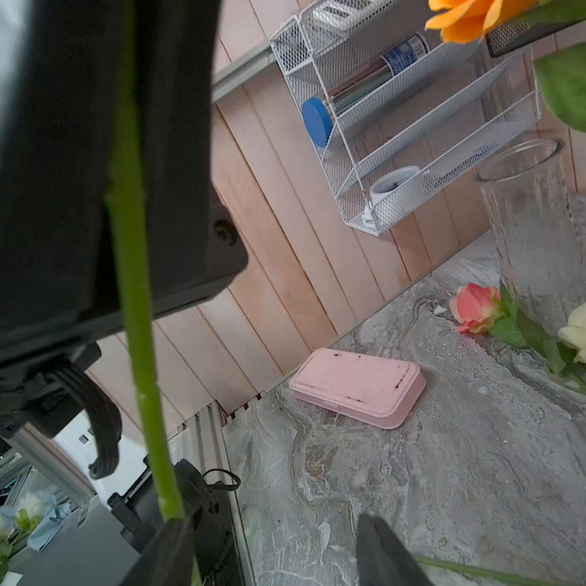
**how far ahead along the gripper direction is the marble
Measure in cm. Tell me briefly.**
Roughly 18.6 cm ahead of the tips.

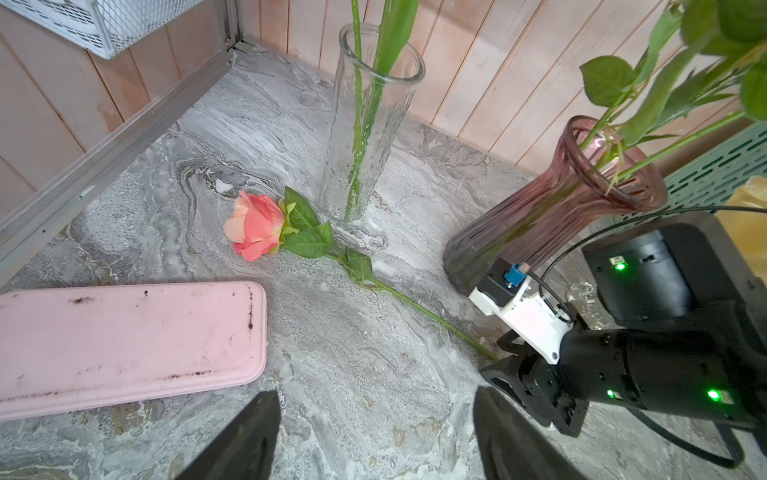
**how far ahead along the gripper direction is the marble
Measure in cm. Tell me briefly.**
Roughly 13.8 cm ahead of the tips.

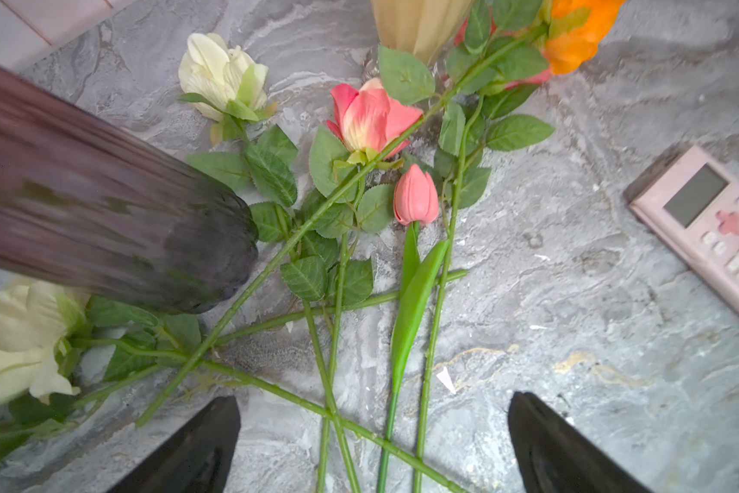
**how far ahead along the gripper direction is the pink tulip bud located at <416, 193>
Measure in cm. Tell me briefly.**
Roughly 15.0 cm ahead of the tips.

